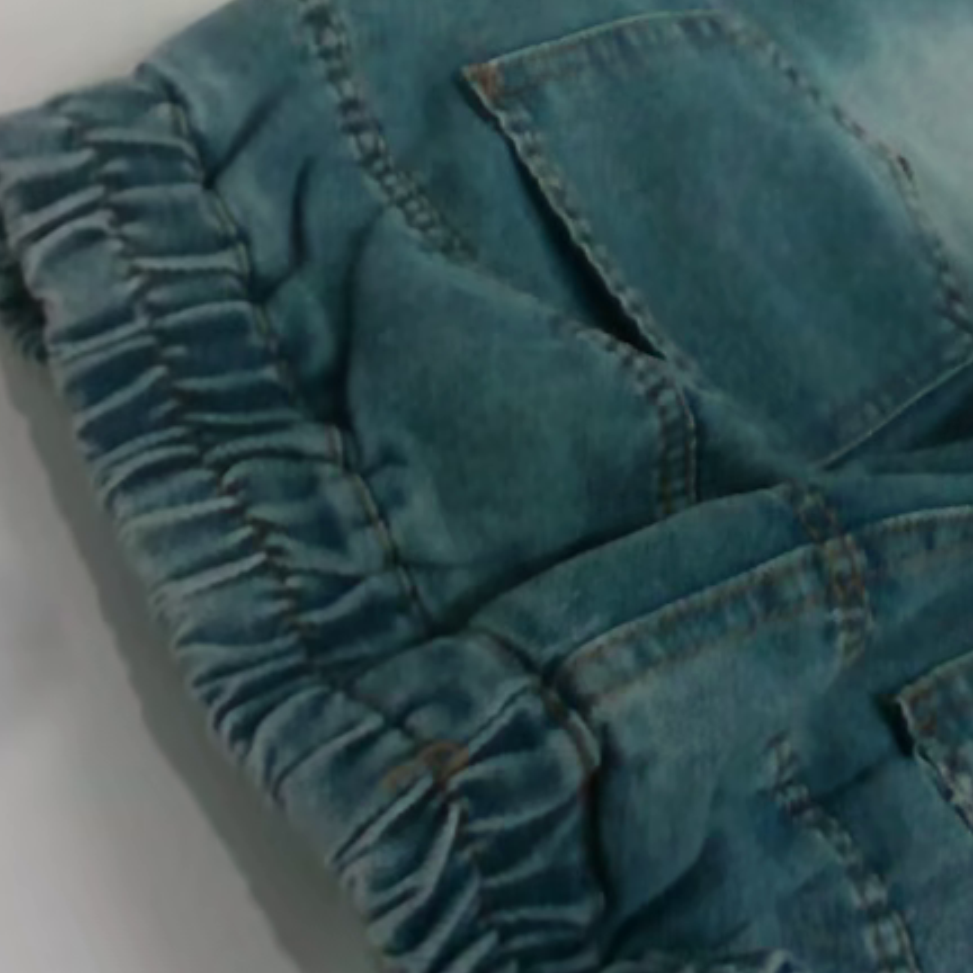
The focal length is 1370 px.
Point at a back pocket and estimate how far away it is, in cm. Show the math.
Pixel: (762, 244)
Opposite edges: (618, 23), (884, 422)
Size in the image = sqrt((884 - 618)^2 + (422 - 23)^2) = 480 px
Physical size: about 12.5 cm
Distance = focal length * physical size / size in the image = 1370 * 12.5 / 480 = 35.7 cm
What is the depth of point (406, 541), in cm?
25.7
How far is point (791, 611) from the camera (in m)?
0.273
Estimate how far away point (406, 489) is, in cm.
26.1
